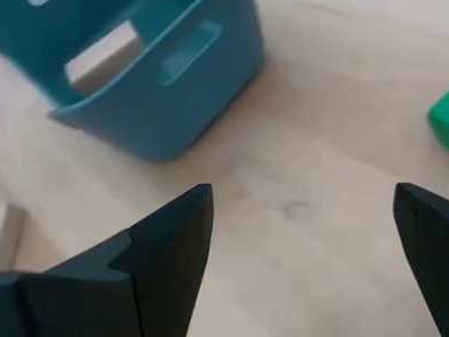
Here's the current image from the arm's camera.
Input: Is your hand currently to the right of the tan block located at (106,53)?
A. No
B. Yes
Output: B
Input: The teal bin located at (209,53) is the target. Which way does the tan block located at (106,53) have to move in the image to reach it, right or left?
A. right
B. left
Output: A
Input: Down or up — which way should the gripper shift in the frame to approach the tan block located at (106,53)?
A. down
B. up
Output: B
